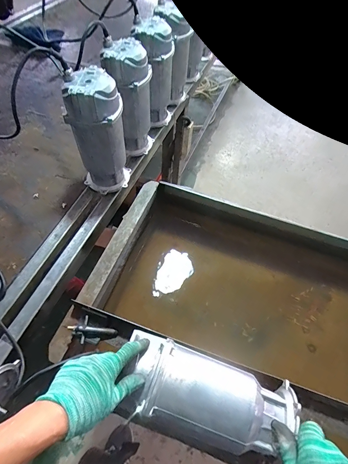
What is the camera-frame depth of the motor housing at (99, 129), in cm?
71.9
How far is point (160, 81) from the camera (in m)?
0.823
